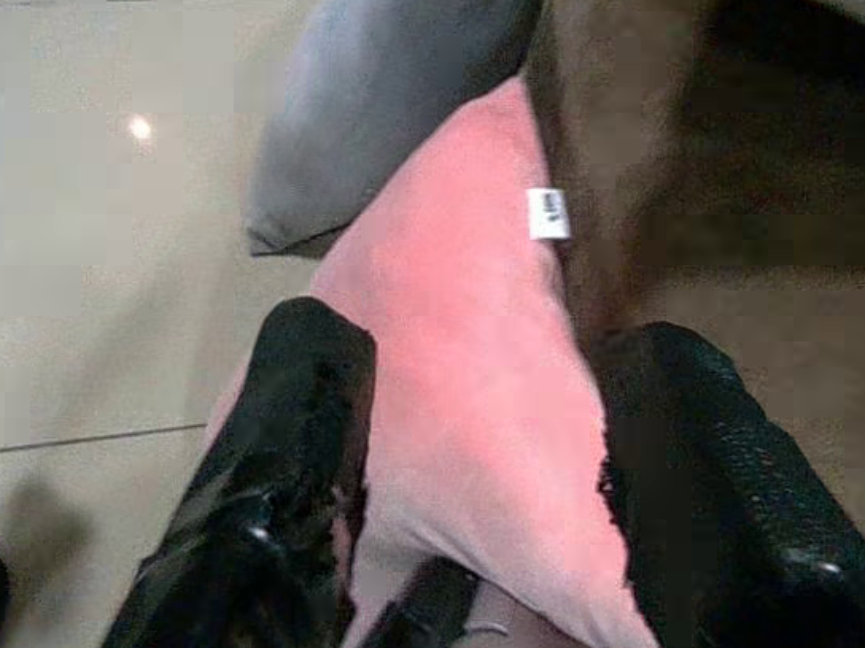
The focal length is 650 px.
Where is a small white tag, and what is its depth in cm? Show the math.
Location: (547, 212)
Opposite edges: (527, 215), (567, 213)
Size in pixels = √((567 − 527)² + (215 − 213)²) = 40 px
Real size ≈ 1.8 cm
Distance = focal length × real size ÷ size in pixels = 650 × 1.8 ÷ 40 = 29.2 cm
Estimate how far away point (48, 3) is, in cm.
83.2
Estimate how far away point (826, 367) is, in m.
0.20
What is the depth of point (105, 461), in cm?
58.1
